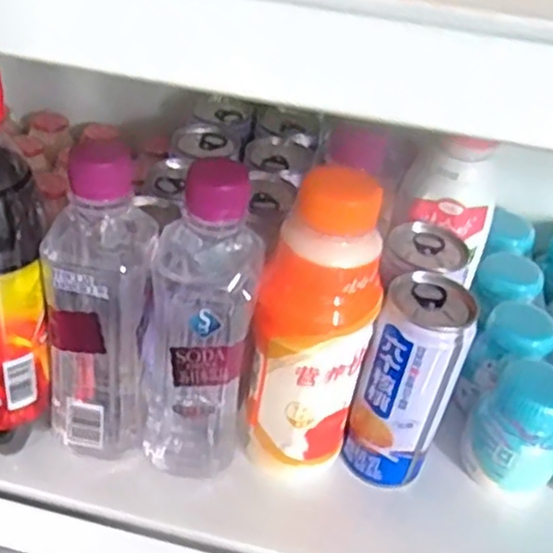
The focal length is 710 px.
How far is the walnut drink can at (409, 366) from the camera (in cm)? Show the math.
Opposite edges: (443, 276), (374, 485)
True span ≈ 12.8 cm
Span in pixels = √((443 − 374)² + (485 − 276)²) = 220 px
Distance = focal length × true span / span in pixels = 710 × 12.8 / 220 = 41.3 cm
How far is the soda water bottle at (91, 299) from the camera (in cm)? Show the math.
Opposite edges: (110, 139), (79, 453)
True span ≈ 17.3 cm
Span in pixels = √((110 − 79)² + (453 − 139)²) = 316 px
Distance = focal length × true span / span in pixels = 710 × 17.3 / 316 = 38.9 cm
